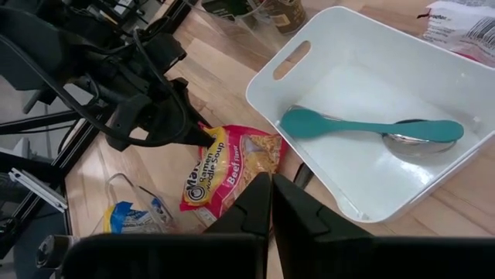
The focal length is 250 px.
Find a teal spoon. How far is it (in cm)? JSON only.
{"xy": [305, 124], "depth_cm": 30.5}
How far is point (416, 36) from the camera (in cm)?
28.7
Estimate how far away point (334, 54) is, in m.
0.31
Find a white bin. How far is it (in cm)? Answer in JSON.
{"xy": [372, 76], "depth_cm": 29.5}
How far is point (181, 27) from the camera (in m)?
0.62
